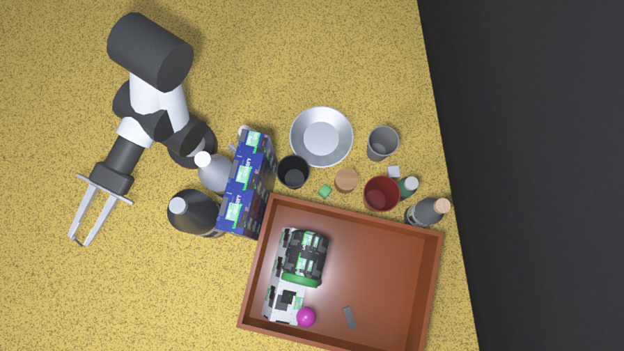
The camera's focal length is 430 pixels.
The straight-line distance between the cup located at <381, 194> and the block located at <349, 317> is 31.1 cm.
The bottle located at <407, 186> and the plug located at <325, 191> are 21.2 cm apart.
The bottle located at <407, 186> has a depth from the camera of 96.8 cm.
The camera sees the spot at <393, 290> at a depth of 105.7 cm.
